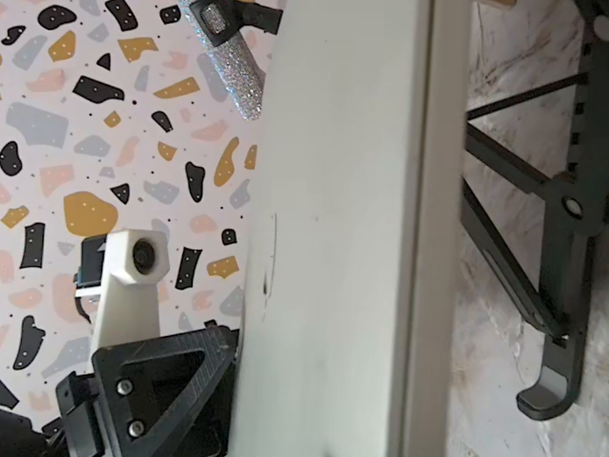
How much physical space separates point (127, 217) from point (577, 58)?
2.004 ft

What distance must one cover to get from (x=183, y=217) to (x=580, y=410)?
59.6 centimetres

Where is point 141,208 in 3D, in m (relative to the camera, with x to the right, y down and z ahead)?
(-0.207, -0.029, 0.804)

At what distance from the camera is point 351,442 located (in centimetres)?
8.8

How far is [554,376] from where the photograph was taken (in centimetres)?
33.2

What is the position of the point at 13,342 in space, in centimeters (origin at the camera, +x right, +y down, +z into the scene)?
(-34.7, 12.4, 78.1)

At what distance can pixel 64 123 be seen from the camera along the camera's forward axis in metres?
0.776

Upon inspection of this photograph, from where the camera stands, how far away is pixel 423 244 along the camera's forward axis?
0.073 m

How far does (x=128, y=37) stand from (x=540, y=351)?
25.39 inches

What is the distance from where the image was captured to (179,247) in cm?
81.8

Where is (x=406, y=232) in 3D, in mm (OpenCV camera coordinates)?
(13, 0, 74)

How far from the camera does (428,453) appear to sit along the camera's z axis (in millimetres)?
74

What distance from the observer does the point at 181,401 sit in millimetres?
356

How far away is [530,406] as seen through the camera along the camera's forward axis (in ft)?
1.076

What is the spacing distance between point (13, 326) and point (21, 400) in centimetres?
8.4

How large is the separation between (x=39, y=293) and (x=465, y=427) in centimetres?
56.8

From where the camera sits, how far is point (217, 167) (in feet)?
2.697

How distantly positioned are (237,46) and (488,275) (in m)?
0.342
